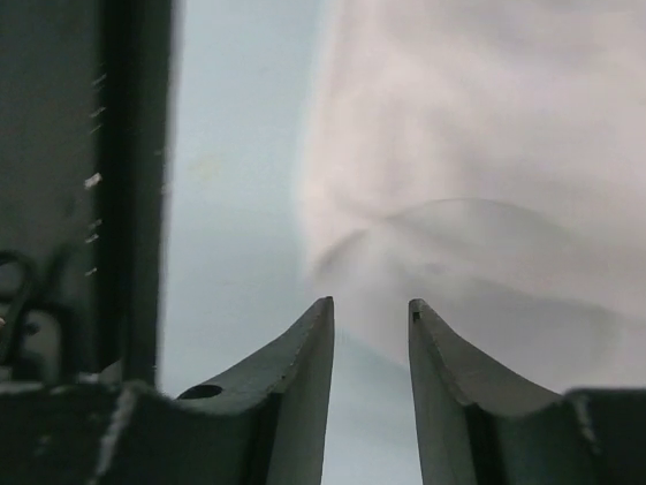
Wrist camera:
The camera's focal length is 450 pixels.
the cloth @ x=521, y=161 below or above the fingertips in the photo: above
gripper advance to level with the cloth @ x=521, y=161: 7cm
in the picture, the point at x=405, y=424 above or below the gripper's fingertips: below
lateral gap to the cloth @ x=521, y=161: right by 6cm
